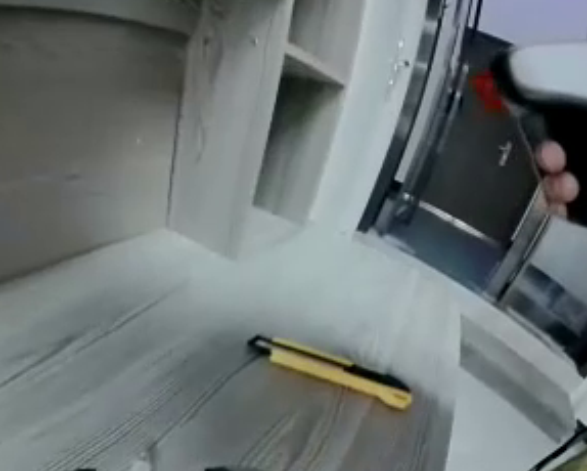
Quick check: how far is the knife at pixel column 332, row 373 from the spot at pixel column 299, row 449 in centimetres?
8.6 centimeters.
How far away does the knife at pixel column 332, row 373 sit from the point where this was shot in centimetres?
28.0 centimeters.
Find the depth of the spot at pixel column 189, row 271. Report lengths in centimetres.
39.3 centimeters.
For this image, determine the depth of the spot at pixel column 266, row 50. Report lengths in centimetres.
35.4 centimeters.
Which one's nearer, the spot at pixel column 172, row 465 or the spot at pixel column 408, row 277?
The spot at pixel column 172, row 465.
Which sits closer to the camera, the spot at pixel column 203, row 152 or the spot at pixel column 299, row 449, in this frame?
The spot at pixel column 299, row 449.
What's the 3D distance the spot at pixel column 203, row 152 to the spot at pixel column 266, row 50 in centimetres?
15.1 centimeters.
